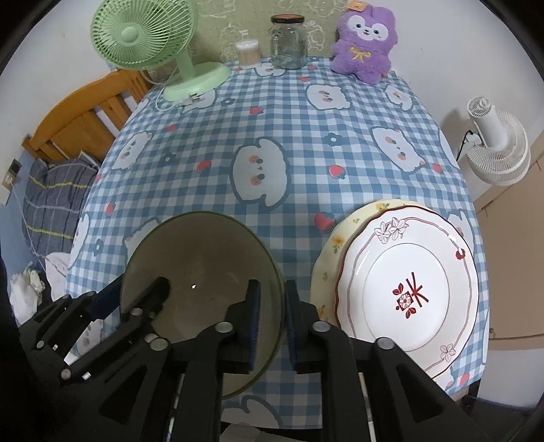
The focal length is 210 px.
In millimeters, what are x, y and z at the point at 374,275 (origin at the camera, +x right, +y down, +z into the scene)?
(100, 39, 180)

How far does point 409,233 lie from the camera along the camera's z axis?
7.08 inches

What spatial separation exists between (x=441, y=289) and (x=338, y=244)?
135 millimetres

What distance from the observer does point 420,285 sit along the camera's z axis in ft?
0.563

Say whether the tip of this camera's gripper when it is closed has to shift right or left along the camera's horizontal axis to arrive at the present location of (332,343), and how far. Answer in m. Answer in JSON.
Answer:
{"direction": "right", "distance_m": 0.022}

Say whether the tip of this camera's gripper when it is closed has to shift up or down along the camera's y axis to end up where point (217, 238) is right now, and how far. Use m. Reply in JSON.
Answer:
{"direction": "up", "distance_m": 0.033}

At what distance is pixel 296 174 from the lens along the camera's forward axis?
10.22 inches

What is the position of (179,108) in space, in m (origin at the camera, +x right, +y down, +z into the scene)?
(-0.185, -0.258, 0.345)

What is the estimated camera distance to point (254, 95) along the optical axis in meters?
0.334

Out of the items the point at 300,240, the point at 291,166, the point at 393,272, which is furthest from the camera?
the point at 291,166

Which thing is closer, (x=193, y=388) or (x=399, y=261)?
(x=193, y=388)

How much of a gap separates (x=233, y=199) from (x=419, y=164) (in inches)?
11.27

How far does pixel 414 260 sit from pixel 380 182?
0.116m

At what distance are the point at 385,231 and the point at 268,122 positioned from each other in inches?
9.53

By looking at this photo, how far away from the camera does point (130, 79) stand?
376mm

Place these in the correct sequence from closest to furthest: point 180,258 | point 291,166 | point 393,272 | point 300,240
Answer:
point 180,258
point 393,272
point 300,240
point 291,166

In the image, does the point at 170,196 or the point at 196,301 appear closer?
the point at 196,301

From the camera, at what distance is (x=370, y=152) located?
0.264 meters

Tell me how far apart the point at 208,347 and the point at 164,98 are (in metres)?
0.529

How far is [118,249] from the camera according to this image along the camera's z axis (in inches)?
9.65

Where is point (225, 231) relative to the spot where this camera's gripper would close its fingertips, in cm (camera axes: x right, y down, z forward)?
(-3.1, -3.8, 0.8)

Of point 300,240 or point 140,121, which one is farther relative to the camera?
point 140,121

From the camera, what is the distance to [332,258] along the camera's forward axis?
177mm

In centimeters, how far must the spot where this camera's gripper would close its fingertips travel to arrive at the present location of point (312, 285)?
5.8

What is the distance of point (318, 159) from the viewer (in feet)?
0.873

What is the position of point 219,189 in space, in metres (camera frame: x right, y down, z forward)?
(-0.065, -0.058, 0.261)

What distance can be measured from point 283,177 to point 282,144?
0.061 metres
